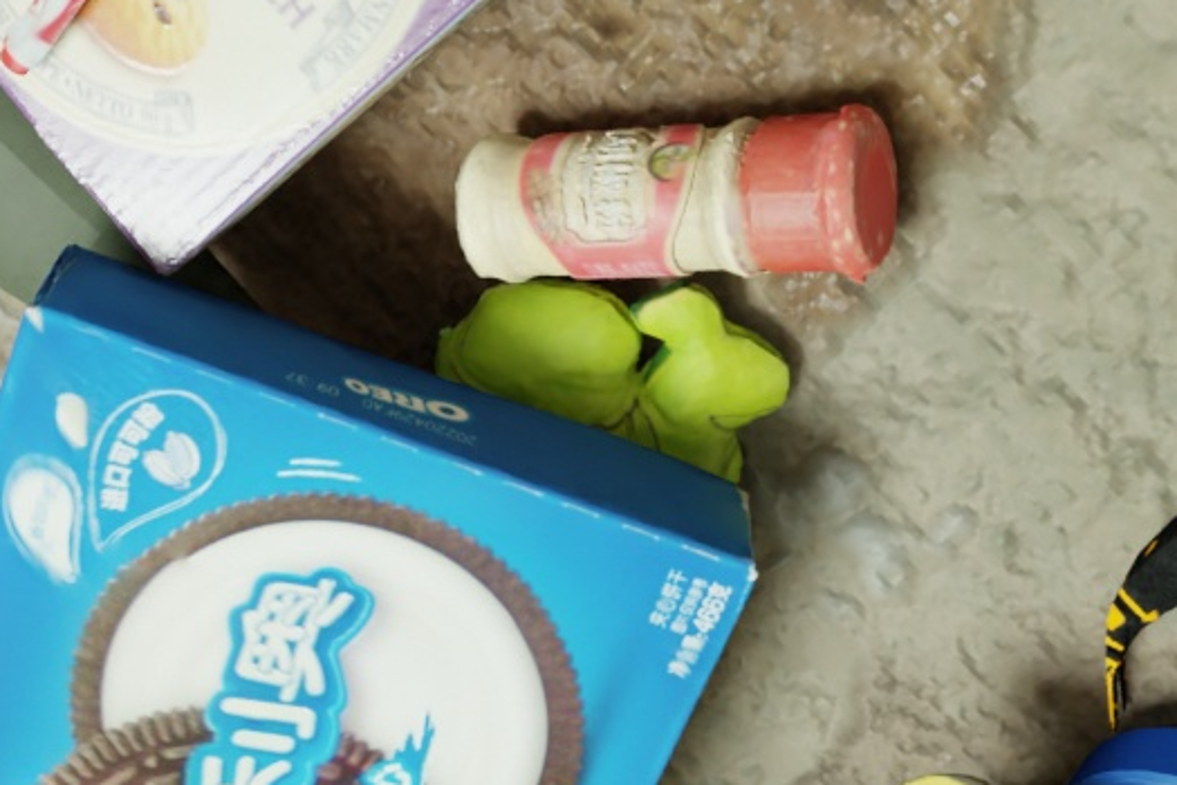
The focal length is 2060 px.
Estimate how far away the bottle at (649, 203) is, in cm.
52.4
